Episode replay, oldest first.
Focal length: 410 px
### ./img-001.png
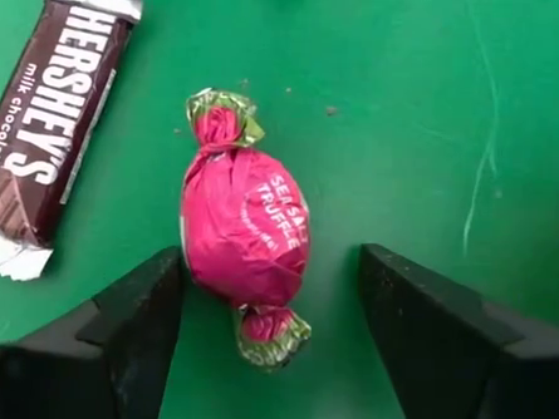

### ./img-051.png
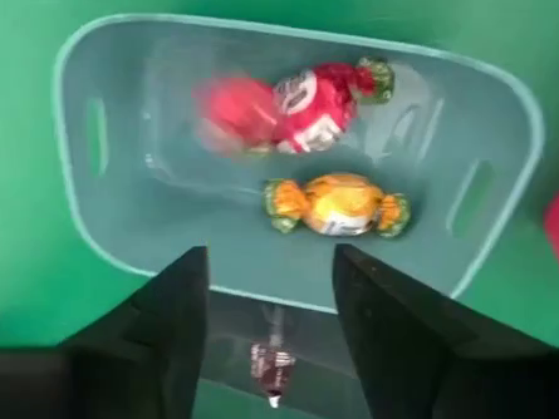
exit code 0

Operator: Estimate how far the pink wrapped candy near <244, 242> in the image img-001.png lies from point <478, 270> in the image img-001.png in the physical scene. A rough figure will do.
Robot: 67 millimeters
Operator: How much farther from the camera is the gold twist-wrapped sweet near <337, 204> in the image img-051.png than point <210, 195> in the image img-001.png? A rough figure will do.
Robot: 97 millimeters
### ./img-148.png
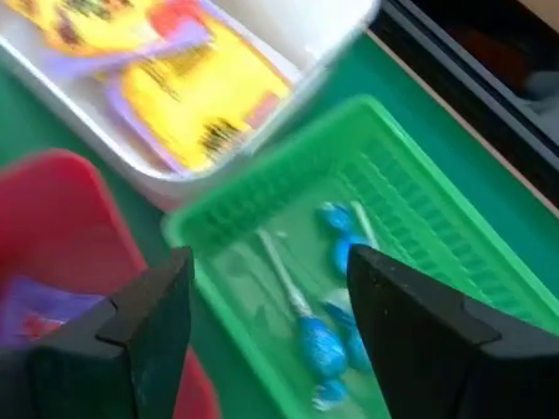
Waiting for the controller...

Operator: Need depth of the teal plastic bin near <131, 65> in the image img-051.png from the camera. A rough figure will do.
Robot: 165 millimeters
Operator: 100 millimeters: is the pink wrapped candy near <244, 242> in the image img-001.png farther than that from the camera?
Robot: no
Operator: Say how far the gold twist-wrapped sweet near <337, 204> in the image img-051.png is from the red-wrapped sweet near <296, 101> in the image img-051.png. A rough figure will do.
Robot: 49 millimeters
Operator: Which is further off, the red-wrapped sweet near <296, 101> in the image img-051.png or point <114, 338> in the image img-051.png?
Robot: the red-wrapped sweet near <296, 101> in the image img-051.png
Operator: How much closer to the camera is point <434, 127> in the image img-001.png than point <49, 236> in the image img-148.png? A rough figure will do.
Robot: 77 millimeters
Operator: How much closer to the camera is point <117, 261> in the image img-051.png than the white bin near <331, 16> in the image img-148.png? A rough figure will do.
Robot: 30 millimeters
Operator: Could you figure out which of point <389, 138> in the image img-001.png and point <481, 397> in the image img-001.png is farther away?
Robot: point <389, 138> in the image img-001.png
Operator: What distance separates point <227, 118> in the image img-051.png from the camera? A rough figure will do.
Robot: 186 millimeters
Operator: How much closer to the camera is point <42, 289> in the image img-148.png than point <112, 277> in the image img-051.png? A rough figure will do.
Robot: 73 millimeters
